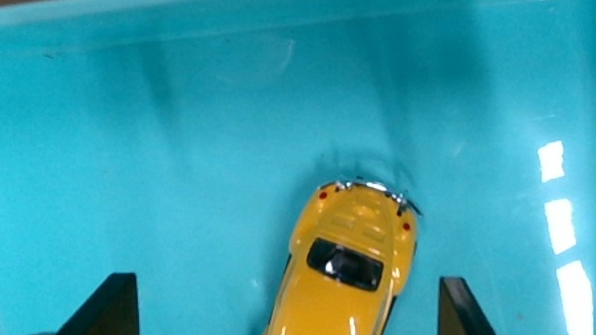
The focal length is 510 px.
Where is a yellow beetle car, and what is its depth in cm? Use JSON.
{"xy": [354, 239], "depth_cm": 18.2}
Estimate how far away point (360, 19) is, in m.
0.193
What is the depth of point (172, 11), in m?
0.128
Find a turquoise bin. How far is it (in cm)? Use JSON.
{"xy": [542, 82], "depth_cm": 18.3}
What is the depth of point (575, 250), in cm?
19.2
